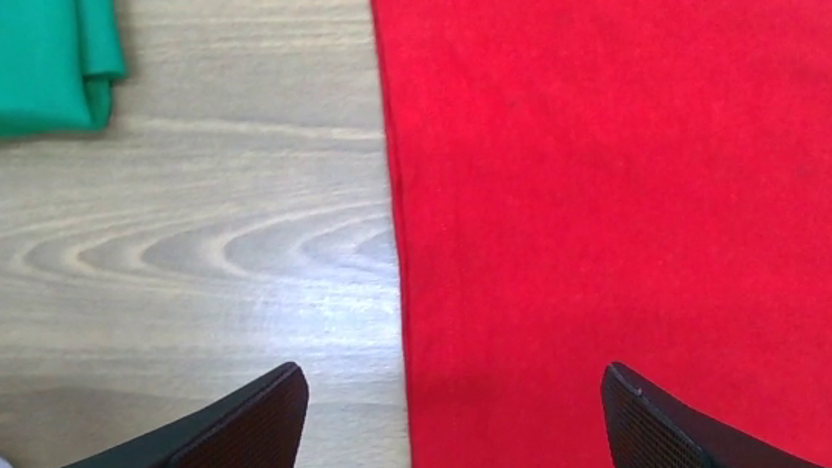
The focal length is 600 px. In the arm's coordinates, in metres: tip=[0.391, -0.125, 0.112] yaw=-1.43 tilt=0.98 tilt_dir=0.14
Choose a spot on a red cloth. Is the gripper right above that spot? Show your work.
Red cloth: at (675, 144)
Spot straight below the gripper: (462, 366)
Offset right in the picture ≈ 0.090 m
Offset up in the picture ≈ 0.093 m
Picture right, in the arm's axes = (cos(yaw), sin(yaw)) = (cos(-1.43), sin(-1.43)) = (0.140, -0.990)
Picture up, in the arm's axes = (-sin(yaw), cos(yaw)) = (0.990, 0.140)
Move = offset right · picture right + offset up · picture up = 0.090 · (0.140, -0.990) + 0.093 · (0.990, 0.140) = (0.105, -0.076) m
New position = tip + move = (0.391, -0.125) + (0.105, -0.076) = (0.496, -0.201) m
Length of the move = √(0.105² + (-0.076)²) = 0.130 m
Lined up (within 0.02 m)? 0.130 ≥ 0.02, so no
